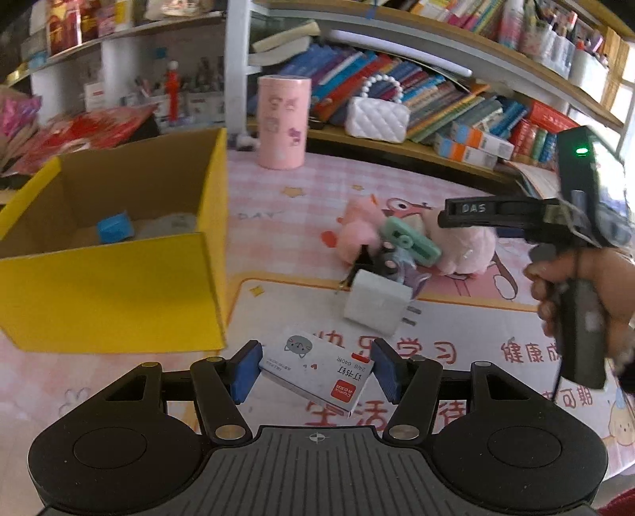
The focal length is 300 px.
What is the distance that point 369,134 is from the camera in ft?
1.795

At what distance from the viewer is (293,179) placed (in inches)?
18.52

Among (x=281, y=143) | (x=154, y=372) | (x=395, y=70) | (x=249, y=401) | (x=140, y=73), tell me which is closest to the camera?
(x=154, y=372)

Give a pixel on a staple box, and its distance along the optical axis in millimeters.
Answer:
(318, 371), 129 millimeters

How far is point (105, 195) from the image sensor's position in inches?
11.86

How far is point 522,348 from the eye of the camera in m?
0.263

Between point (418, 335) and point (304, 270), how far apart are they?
0.444 ft

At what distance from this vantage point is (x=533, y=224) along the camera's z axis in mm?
179

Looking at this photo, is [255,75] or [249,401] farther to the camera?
[255,75]

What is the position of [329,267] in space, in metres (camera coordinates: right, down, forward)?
(0.012, -0.007, 0.322)

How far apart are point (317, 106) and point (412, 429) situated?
2.149ft

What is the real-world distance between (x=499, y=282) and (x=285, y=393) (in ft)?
1.000

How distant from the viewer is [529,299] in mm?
324

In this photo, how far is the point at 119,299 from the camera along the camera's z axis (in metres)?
0.167

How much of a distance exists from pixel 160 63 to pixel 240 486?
1.062 metres

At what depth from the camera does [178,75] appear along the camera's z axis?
653 mm

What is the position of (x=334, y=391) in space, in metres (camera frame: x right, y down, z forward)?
(0.007, 0.052, 0.124)

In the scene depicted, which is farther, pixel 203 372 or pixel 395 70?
pixel 395 70
